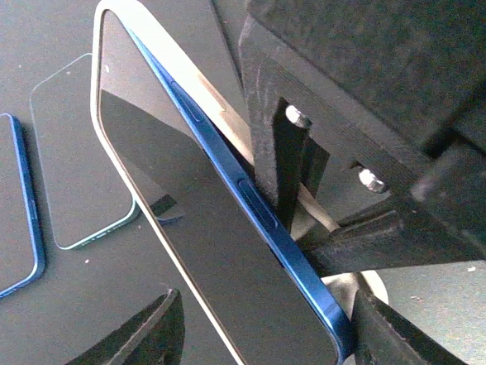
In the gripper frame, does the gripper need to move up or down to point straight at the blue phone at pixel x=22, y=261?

down

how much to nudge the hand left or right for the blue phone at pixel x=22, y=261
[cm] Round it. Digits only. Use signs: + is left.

+18

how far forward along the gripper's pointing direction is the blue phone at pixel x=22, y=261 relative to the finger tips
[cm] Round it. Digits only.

12

